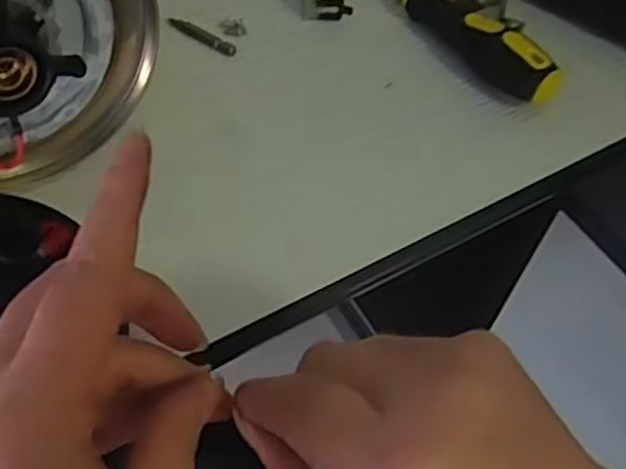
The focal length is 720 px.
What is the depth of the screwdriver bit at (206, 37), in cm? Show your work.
Edges: (167, 19), (236, 53)
Real span ≈ 4.5 cm
Span in the image = √((236 - 167)² + (53 - 19)²) = 77 px
Distance from the camera = focal length × real span / span in the image = 720 × 4.5 / 77 = 42.1 cm
